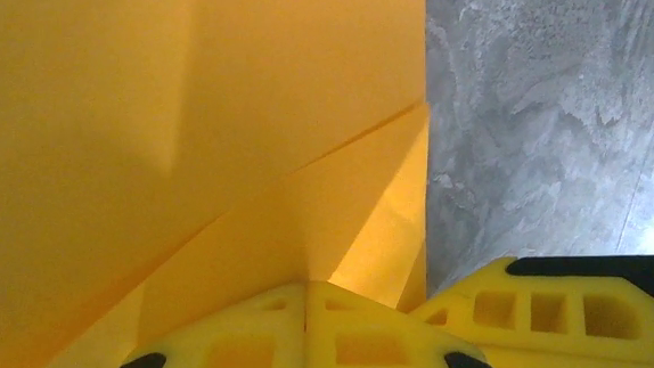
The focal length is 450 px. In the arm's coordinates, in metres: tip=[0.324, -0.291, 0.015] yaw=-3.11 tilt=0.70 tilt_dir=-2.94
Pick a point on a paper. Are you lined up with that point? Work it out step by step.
Paper: at (153, 71)
Going straight down, the gripper lands at: (299, 306)
Offset right in the picture ≈ -0.026 m
Offset up in the picture ≈ 0.053 m
Picture right, in the arm's axes = (cos(yaw), sin(yaw)) = (cos(-3.11), sin(-3.11)) = (-1.000, -0.032)
Picture up, in the arm's axes = (-sin(yaw), cos(yaw)) = (0.032, -1.000)
Move = offset right × picture right + offset up × picture up = -0.026 × (-1.000, -0.032) + 0.053 × (0.032, -1.000) = (0.028, -0.052) m
Goal = tip + move = (0.324, -0.291) + (0.028, -0.052) = (0.352, -0.343) m
Length of the move = √(0.028² + (-0.052)²) = 0.059 m
Lined up (within 0.02 m)? 0.059 ≥ 0.02, so no
